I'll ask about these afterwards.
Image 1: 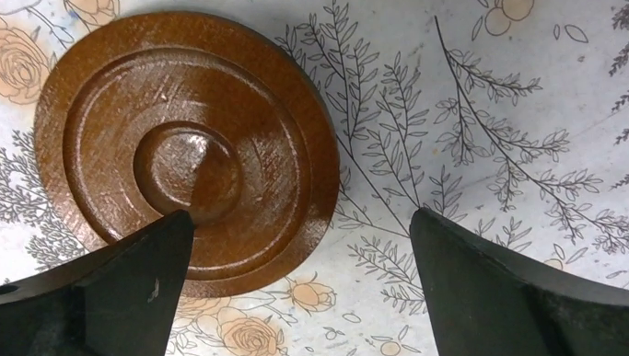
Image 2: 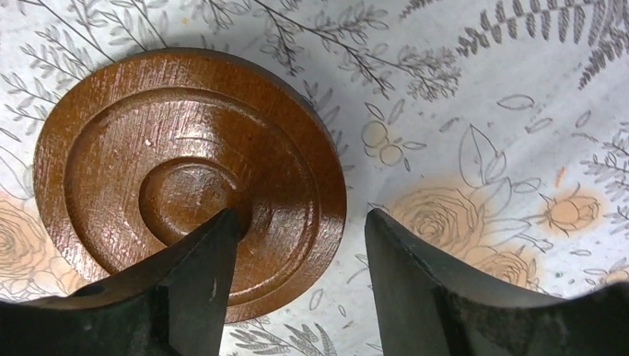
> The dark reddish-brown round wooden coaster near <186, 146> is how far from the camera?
It's 13.1 cm away.
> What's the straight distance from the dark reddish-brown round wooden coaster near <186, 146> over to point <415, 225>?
Approximately 9.2 cm.
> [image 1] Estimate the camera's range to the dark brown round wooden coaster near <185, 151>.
That's 14.0 cm.
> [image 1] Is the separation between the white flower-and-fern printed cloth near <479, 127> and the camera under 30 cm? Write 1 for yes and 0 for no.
1
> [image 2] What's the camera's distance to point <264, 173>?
13.5 cm or so.
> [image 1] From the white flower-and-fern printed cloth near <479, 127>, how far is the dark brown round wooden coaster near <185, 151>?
roughly 10.4 cm
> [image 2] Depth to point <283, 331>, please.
It's roughly 18.3 cm from the lens.
